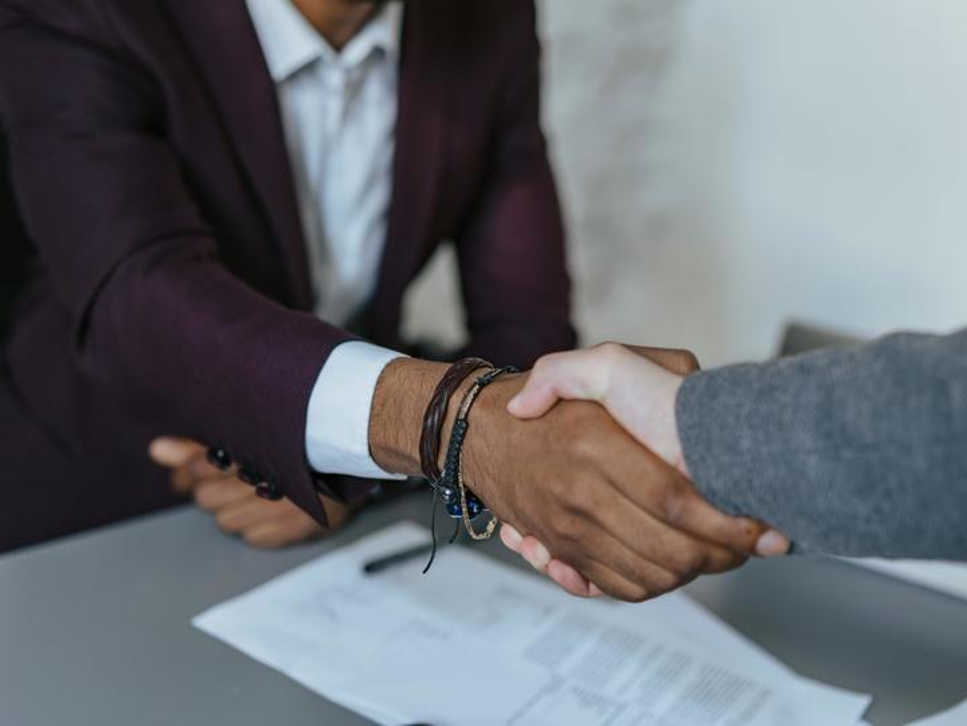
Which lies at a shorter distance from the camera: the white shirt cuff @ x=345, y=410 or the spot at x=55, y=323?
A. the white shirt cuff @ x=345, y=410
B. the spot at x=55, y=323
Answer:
A
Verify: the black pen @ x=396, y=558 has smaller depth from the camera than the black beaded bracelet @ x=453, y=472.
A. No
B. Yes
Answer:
A
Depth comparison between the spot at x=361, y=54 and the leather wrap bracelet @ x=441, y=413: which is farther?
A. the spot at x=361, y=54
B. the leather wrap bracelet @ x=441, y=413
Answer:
A
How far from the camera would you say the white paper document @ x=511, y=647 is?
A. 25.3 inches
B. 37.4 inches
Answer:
B
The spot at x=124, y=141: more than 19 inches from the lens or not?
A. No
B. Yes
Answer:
B
